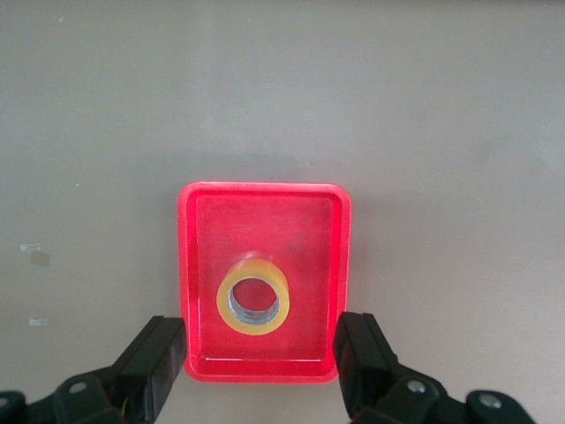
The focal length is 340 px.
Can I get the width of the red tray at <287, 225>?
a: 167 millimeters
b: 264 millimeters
b: 264 millimeters
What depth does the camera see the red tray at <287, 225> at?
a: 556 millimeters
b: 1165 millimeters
a: 556 millimeters
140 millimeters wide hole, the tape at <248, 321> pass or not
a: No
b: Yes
b: Yes
